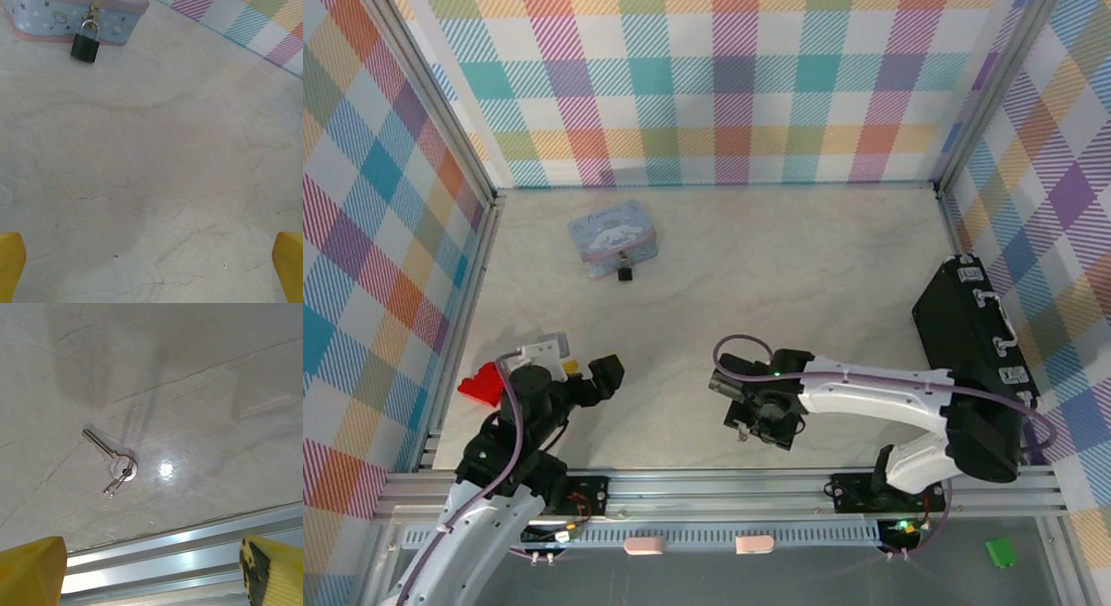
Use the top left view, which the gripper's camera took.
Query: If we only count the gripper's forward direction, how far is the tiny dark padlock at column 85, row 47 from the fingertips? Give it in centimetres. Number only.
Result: 27.9
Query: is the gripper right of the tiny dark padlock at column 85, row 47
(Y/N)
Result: Y
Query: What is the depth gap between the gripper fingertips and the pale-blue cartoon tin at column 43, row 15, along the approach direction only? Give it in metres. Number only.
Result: 0.258
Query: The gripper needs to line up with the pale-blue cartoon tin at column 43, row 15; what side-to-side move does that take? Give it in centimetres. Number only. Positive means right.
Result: -12.0
